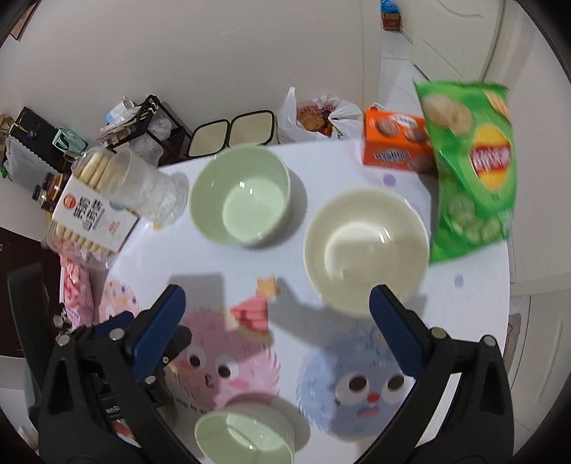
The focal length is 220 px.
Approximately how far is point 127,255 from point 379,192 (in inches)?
15.39

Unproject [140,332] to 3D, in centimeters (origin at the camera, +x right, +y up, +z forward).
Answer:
(-5.1, -4.1, 6.3)

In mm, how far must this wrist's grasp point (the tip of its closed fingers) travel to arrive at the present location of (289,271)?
115

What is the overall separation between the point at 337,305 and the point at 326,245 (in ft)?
0.27

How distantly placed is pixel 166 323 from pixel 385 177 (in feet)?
0.86

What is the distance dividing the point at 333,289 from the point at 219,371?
0.18 m

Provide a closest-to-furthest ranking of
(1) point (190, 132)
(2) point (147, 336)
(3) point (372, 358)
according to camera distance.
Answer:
1. (2) point (147, 336)
2. (3) point (372, 358)
3. (1) point (190, 132)

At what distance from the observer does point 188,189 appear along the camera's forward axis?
1.046 ft

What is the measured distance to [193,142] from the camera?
1002mm

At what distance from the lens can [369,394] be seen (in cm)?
17.4

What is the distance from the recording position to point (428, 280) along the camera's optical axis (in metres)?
0.19

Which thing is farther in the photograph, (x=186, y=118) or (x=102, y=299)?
(x=186, y=118)

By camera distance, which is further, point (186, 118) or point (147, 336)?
point (186, 118)

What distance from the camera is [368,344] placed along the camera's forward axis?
19.4 cm

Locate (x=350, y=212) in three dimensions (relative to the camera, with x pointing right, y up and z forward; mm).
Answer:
(76, 13, 216)

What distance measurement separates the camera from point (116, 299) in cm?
30.4

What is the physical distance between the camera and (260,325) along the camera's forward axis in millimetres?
232

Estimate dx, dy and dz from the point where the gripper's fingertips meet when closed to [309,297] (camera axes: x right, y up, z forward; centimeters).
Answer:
(3.6, -4.3, 9.9)

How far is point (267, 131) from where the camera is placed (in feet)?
2.88

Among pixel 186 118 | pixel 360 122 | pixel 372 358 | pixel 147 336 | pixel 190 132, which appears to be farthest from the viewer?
pixel 190 132

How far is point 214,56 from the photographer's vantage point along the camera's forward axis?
60.7cm

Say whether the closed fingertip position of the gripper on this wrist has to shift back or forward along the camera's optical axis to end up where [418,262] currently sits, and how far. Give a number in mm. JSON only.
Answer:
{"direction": "forward", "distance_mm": 32}

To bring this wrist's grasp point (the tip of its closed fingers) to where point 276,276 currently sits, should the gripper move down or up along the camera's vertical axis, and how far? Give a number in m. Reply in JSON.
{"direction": "down", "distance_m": 0.022}

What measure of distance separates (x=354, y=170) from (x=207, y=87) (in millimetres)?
813

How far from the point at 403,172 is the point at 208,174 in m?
0.24

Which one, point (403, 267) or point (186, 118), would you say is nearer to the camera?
point (403, 267)

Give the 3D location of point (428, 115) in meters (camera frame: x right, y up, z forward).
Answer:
(0.126, 0.090, 0.133)
